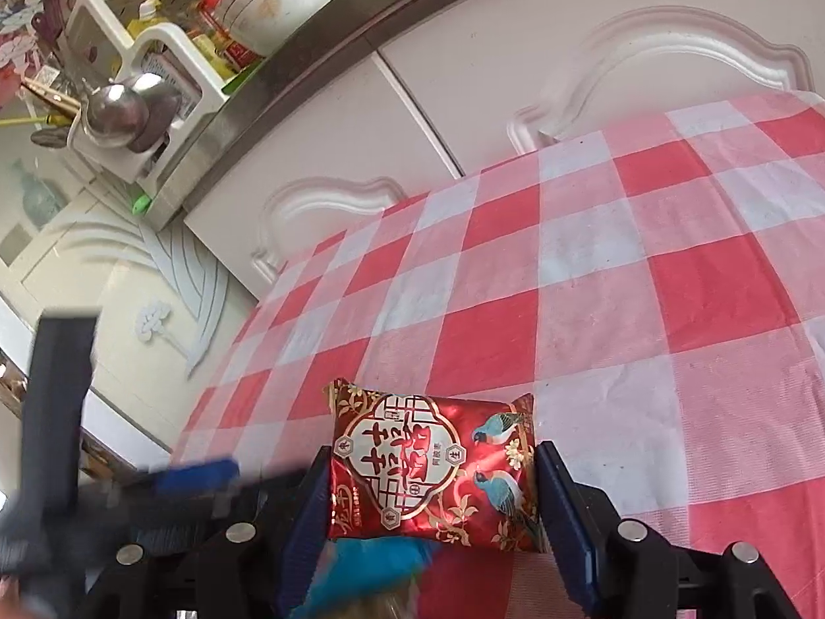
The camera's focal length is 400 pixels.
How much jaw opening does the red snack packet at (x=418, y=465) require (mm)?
40 mm
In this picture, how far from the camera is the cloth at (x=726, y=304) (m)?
0.125 m
